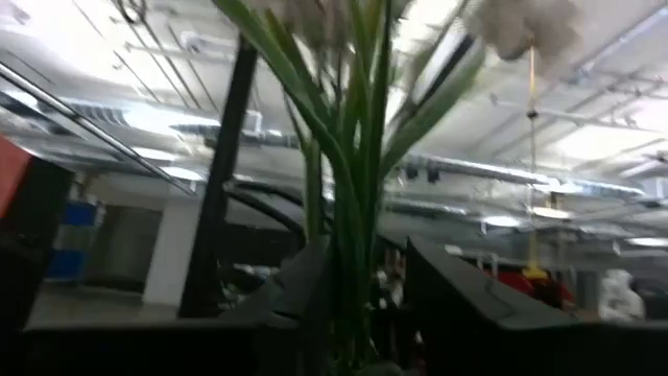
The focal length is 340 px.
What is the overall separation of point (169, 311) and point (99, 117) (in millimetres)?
2479

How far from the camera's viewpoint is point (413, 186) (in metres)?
4.66

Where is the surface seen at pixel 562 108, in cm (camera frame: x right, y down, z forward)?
(214.0, -77.3, 316.7)

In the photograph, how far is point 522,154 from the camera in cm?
402.6

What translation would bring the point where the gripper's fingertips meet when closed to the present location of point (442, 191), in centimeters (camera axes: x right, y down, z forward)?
(146.5, 0.9, 459.4)

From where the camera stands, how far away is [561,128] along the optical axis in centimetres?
347.5

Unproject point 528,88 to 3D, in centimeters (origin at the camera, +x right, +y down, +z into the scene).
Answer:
(170.2, -89.7, 296.1)

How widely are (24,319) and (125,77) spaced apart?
2210 mm

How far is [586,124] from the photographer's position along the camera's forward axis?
131.65 inches

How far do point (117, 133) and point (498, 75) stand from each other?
165.99 inches

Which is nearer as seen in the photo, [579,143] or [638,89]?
[638,89]

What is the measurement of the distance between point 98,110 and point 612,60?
190.09 inches

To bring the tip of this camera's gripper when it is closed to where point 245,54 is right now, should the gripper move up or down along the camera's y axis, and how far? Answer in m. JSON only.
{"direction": "up", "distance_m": 0.273}

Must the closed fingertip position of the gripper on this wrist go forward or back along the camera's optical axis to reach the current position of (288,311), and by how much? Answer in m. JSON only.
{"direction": "back", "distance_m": 0.049}

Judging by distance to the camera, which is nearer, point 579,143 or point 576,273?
point 579,143

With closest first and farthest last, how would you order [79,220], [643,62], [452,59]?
[452,59] → [643,62] → [79,220]

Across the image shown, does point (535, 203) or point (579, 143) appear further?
point (535, 203)

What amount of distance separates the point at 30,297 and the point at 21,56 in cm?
235.5

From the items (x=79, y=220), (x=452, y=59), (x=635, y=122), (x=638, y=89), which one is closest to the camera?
(x=452, y=59)

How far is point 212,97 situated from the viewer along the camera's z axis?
11.340ft

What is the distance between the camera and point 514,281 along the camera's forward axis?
4.03m

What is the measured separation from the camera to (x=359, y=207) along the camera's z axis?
4.38 inches

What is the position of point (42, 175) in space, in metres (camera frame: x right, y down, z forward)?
(-1.845, -0.086, 2.094)

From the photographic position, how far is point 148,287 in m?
4.32

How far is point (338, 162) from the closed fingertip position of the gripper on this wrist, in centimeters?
2.9

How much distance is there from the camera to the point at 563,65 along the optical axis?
269.0 cm

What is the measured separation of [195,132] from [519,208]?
14.166ft
